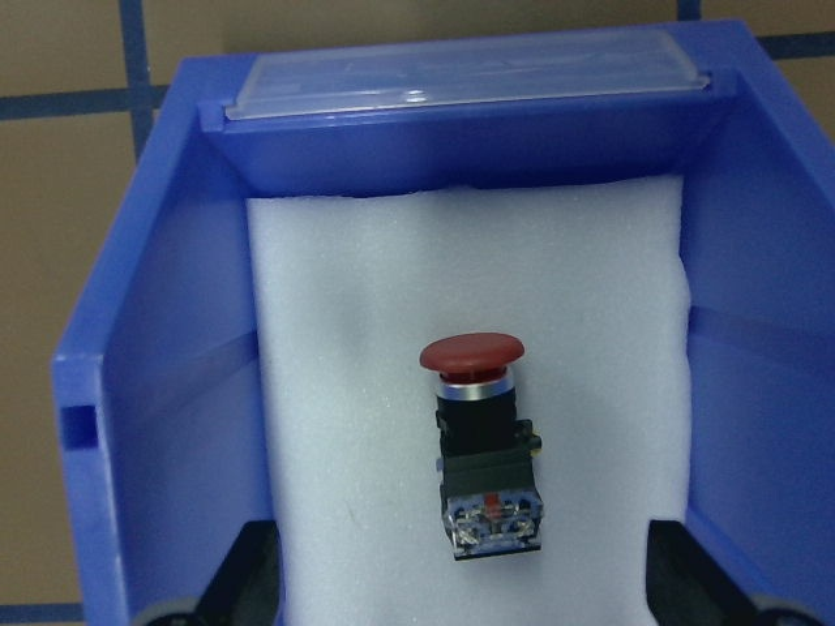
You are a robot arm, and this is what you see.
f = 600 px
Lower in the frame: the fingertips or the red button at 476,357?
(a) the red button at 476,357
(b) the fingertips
b
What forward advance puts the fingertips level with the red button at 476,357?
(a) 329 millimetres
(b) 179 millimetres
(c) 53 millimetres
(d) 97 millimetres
c
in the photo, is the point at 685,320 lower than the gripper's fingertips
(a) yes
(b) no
b
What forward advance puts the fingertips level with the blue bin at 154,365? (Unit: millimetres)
7 millimetres
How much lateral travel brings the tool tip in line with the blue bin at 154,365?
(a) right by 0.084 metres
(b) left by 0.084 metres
b
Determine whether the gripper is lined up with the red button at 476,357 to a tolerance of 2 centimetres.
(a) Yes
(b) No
b
